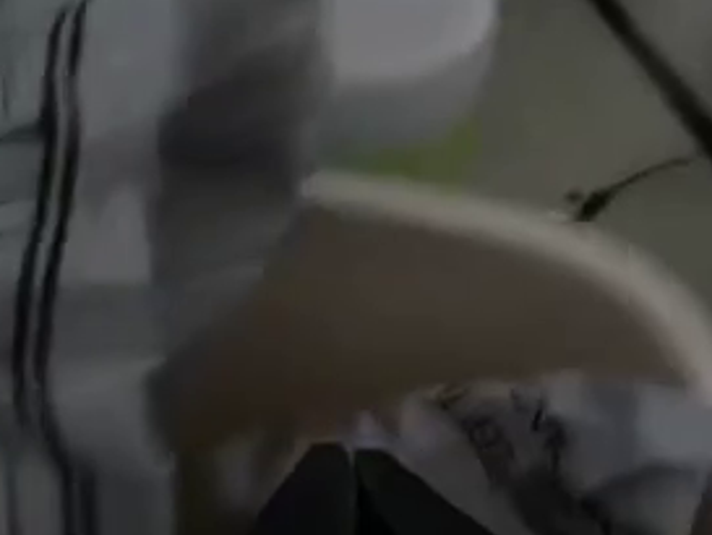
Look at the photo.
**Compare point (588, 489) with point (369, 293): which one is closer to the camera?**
Point (588, 489)

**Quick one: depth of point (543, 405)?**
About 113 mm

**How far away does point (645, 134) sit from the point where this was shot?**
About 1710 mm

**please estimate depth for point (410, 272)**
About 130 mm

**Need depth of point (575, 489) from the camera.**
About 108 mm

